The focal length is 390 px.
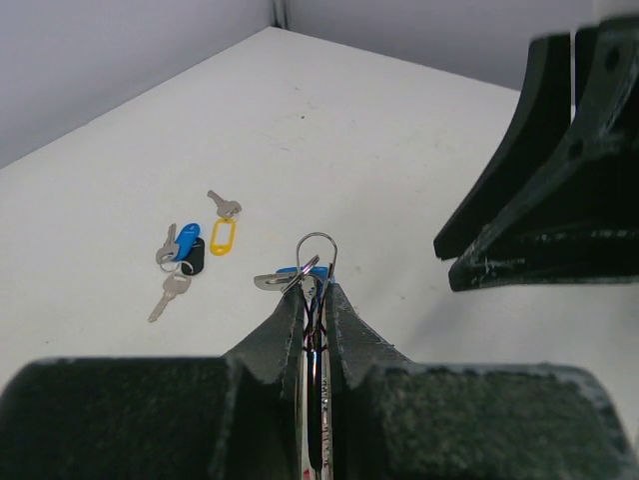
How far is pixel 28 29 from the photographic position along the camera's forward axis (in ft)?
1.58

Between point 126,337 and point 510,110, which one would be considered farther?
point 510,110

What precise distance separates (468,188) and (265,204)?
0.23m

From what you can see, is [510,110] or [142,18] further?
[142,18]

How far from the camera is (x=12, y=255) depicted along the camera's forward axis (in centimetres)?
40.0

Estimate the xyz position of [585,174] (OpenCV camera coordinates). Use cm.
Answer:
(10.7, -2.8, 15.6)

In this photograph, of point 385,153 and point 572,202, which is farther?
point 385,153

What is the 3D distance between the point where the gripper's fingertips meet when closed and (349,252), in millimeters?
233

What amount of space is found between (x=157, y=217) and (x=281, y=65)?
1.190 ft

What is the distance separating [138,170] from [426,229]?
0.35 metres

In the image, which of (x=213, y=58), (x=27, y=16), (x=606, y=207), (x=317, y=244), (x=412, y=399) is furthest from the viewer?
(x=213, y=58)

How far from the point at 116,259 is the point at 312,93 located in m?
0.36

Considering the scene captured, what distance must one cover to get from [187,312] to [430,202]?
269 mm

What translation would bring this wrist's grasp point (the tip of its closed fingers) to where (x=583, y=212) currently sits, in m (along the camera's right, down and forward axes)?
(0.113, -0.032, 0.016)

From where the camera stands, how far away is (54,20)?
50.0cm

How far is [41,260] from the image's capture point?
394mm

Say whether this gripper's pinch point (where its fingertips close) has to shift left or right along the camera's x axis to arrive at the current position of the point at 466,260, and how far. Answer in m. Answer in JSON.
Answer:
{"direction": "right", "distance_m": 0.070}

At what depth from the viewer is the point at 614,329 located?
1.031 feet

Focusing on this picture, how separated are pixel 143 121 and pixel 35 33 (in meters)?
0.15

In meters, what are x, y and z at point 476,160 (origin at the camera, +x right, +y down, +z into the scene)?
(0.185, -0.099, 0.461)

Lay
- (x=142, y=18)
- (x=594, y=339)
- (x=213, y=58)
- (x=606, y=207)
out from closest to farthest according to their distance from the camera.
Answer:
(x=606, y=207), (x=594, y=339), (x=142, y=18), (x=213, y=58)

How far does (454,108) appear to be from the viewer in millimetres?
534

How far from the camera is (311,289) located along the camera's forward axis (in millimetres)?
134

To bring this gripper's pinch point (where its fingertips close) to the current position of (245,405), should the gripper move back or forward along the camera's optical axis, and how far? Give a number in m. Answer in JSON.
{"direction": "back", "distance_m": 0.115}

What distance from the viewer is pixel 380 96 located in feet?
1.85

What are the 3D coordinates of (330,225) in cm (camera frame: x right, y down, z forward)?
(1.1, -1.9, 40.5)

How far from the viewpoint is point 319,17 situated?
0.75 m
